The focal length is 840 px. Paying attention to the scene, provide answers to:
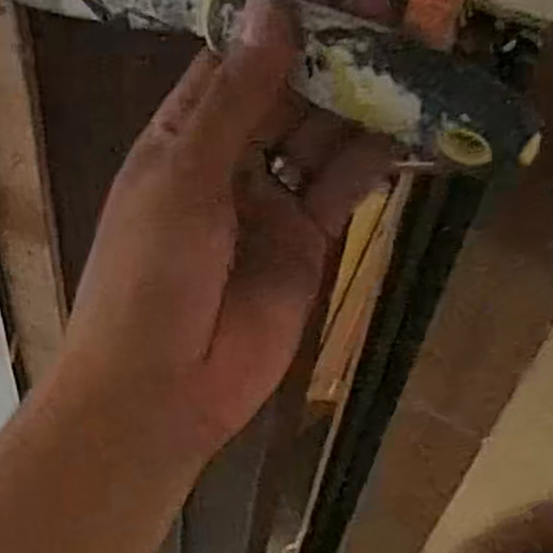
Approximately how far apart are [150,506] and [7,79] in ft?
0.57

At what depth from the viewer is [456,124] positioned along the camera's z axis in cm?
23.3

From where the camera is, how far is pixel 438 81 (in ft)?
0.75

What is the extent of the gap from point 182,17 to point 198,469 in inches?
5.67

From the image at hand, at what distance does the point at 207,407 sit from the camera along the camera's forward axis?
10.04 inches

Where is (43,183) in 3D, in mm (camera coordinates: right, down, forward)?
(-103, -41, 367)

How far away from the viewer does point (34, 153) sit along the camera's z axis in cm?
35.3

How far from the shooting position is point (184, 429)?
0.25 metres

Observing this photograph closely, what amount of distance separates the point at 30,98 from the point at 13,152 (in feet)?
0.10

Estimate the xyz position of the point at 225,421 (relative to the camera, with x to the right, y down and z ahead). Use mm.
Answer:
(-16, 44, 259)

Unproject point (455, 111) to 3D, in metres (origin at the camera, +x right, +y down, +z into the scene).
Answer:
(0.049, -0.046, 0.231)

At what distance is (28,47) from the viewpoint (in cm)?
31.5

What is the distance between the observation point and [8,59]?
0.32 metres

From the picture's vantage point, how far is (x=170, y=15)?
0.27m

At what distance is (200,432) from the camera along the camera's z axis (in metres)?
0.26
